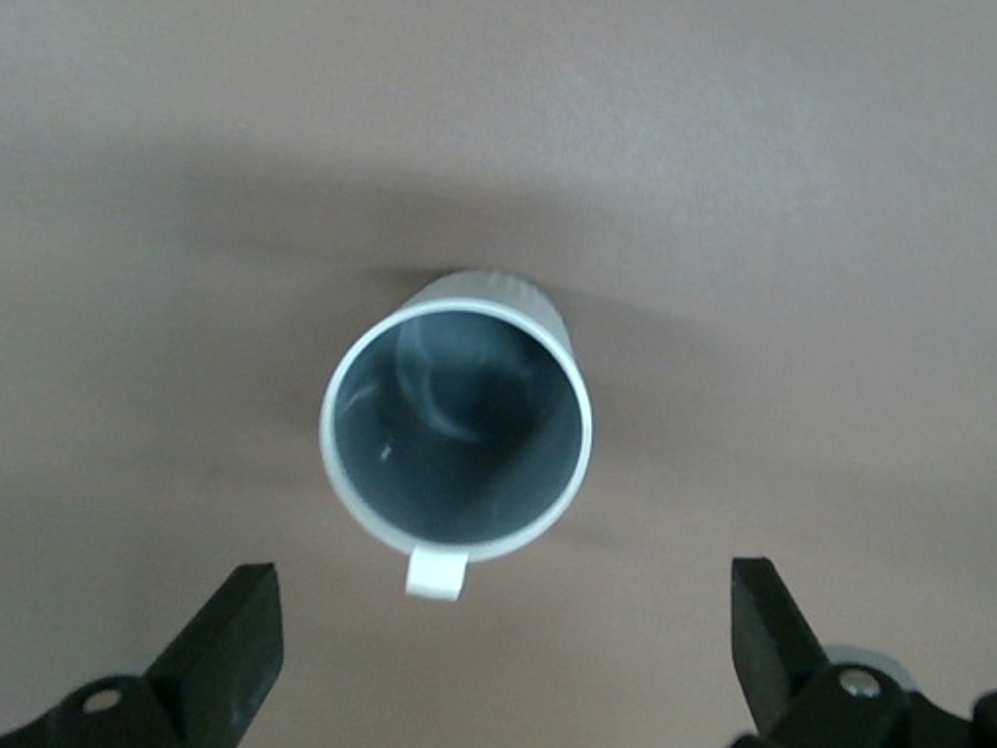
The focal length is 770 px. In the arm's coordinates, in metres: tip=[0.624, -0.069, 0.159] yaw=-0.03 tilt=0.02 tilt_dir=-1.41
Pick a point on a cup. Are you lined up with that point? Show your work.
Cup: at (457, 418)
Where the gripper would land: (526, 387)
Offset right in the picture ≈ -0.030 m
Offset up in the picture ≈ -0.014 m
Picture right, in the arm's axes = (cos(yaw), sin(yaw)) = (cos(-0.03), sin(-0.03)) = (1.000, -0.030)
Picture up, in the arm's axes = (-sin(yaw), cos(yaw)) = (0.030, 1.000)
Move = offset right × picture right + offset up × picture up = -0.030 × (1.000, -0.030) + (-0.014) × (0.030, 1.000) = (-0.030, -0.013) m
Target = tip + move = (0.624, -0.069) + (-0.030, -0.013) = (0.594, -0.082) m
Length of the move = √((-0.030)² + (-0.013)²) = 0.033 m
Lined up (within 0.02 m)? 0.033 ≥ 0.02, so no
